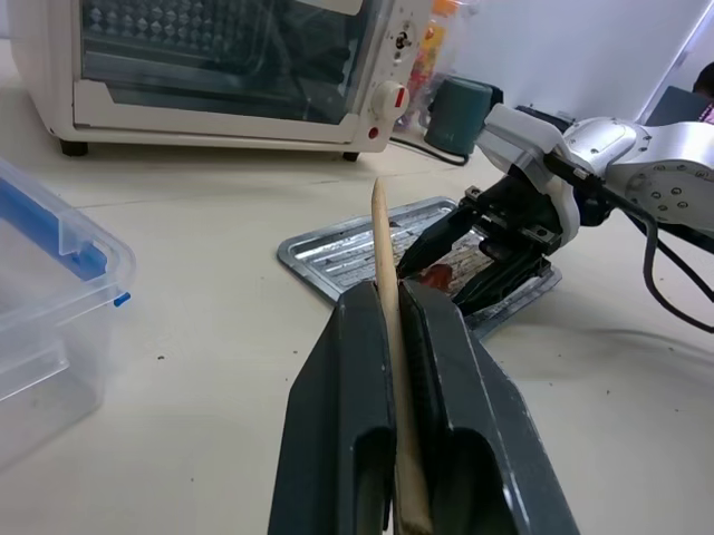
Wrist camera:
For the log: distance between the point at x=359, y=227 and the tray at x=334, y=251?
=> 4.8 cm
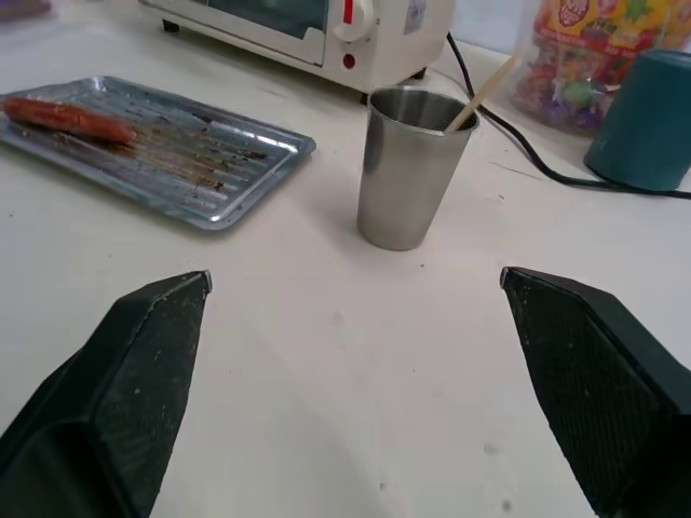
For the log: distance between the point at x=416, y=464 and the small steel cup at x=407, y=166?
=> 14.9 cm
